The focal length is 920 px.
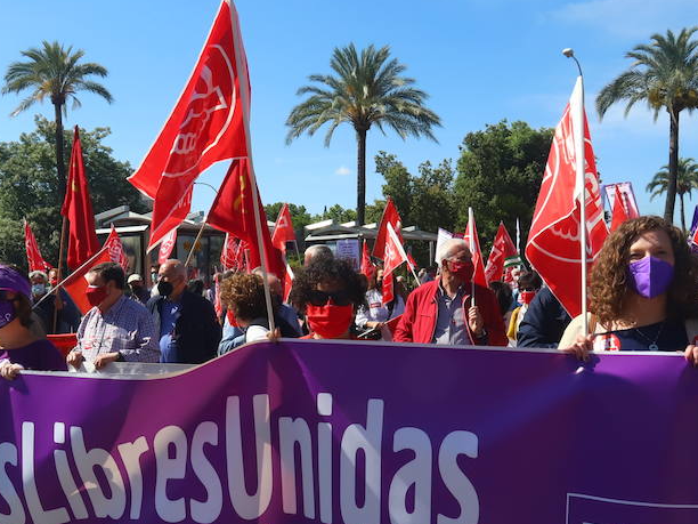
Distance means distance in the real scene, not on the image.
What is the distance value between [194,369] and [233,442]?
0.30 m

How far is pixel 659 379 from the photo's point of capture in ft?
9.38

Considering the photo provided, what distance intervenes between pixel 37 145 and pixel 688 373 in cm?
5785

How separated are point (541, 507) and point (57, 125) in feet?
125

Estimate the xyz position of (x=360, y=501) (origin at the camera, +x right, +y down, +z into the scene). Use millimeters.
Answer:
(38, 812, 3097)

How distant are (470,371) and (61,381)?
62.5 inches

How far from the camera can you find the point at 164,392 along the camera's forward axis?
3299 millimetres

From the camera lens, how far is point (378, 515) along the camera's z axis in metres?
3.08

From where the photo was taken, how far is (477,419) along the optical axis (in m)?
3.01

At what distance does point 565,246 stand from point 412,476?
202 cm

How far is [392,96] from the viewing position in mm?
35868

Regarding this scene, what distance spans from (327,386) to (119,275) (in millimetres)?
3226

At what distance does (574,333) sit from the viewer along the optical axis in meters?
3.57

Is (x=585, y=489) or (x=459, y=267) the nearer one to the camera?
(x=585, y=489)

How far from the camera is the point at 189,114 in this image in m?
3.95

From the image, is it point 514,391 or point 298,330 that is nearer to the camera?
point 514,391

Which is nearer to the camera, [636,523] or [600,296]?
[636,523]

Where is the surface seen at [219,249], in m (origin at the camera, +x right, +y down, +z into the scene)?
(-5.20, -0.49, 36.57)

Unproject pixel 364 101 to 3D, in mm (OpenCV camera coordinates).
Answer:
(490, -6038, 35693)

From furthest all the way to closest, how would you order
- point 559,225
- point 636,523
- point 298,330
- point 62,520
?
point 298,330, point 559,225, point 62,520, point 636,523

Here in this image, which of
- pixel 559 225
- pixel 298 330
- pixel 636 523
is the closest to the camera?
pixel 636 523

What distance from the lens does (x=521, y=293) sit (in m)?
11.0

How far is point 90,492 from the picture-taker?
338 centimetres
